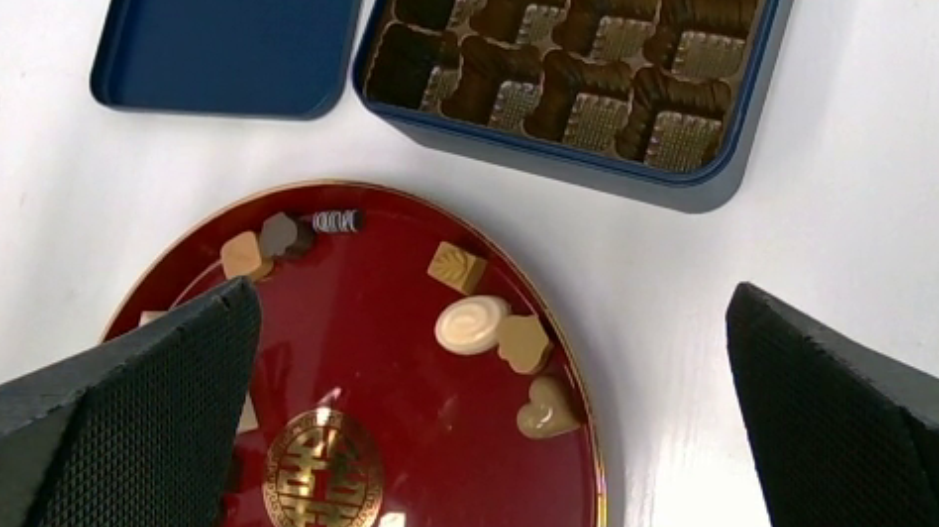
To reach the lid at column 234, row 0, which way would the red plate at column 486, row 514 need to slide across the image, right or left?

left

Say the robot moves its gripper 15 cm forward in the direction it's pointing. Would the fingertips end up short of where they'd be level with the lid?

Yep

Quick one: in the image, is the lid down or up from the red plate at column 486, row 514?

up

